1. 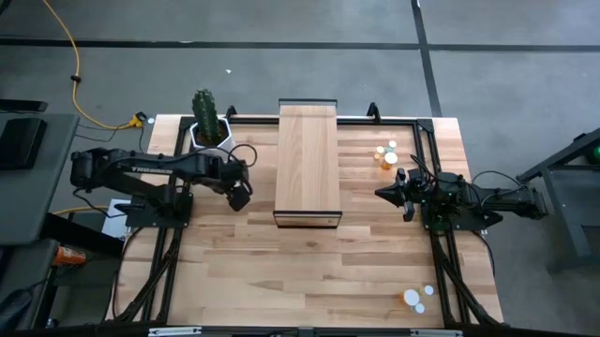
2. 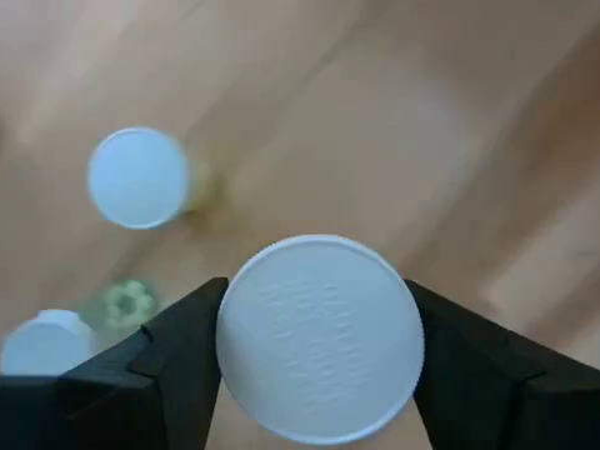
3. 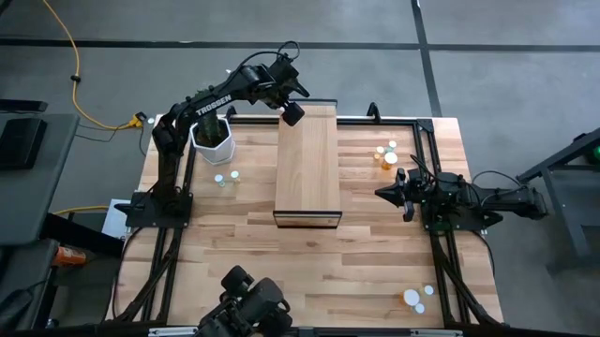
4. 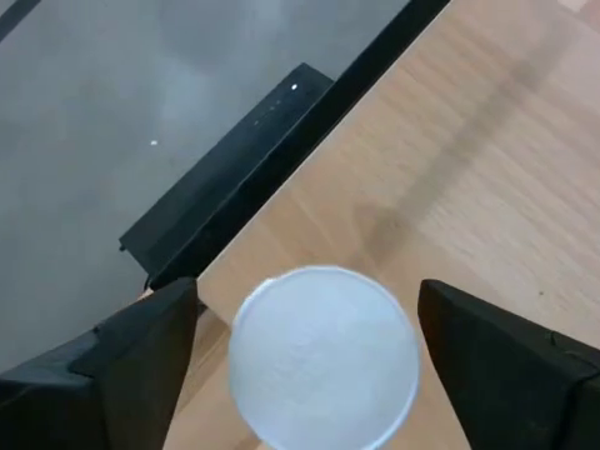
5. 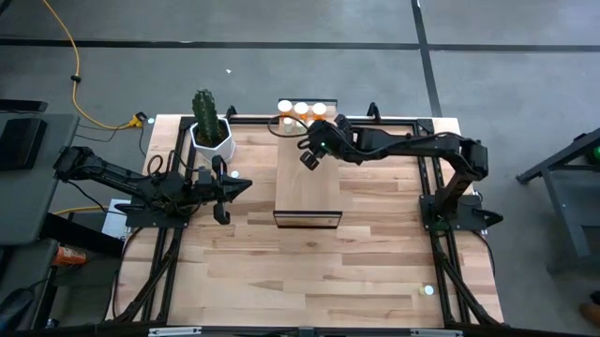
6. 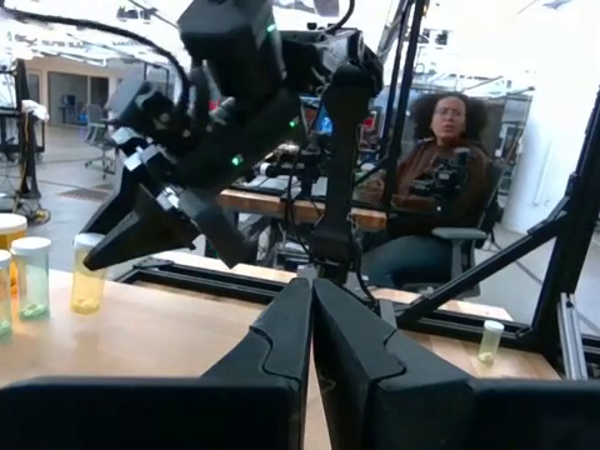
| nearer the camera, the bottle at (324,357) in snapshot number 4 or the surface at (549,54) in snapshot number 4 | The bottle at (324,357) in snapshot number 4. |
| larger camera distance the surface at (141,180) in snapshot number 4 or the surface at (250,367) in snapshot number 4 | The surface at (141,180) in snapshot number 4. |
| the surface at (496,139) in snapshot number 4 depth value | 6 inches. |
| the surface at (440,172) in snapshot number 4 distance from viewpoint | 6 inches. |
